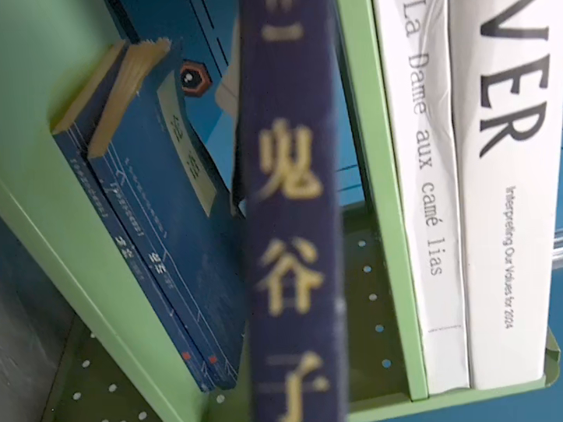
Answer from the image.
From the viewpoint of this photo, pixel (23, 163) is 234 millimetres away.
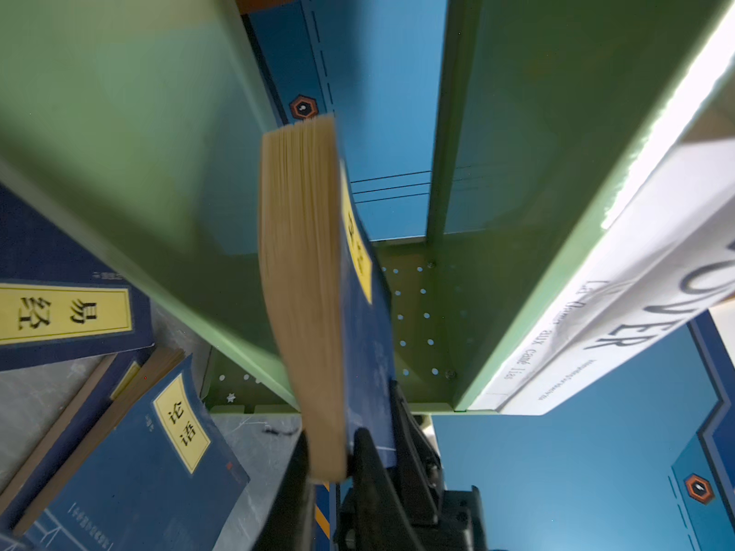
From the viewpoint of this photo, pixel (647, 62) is 69 millimetres away.
